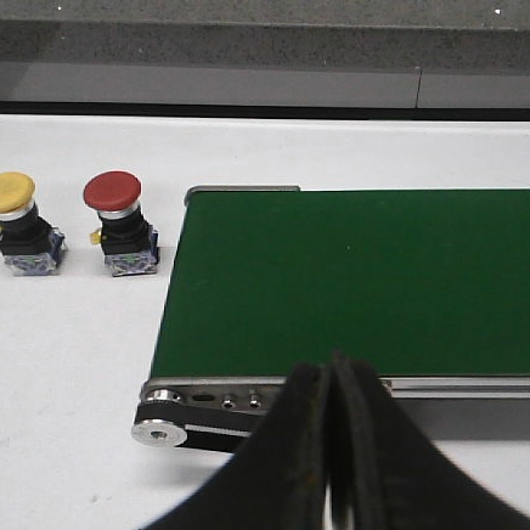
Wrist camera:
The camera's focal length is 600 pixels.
> Putting the red button at pixel (111, 191) and the yellow button at pixel (5, 191) in a lunchbox without changing their sideways order in the image, on which side does the red button at pixel (111, 191) end up: right or left?
Right.
> If the camera were centred on the red button at pixel (111, 191) and should pan to centre the yellow button at pixel (5, 191), which pan direction would be an error, left or right?
Right.
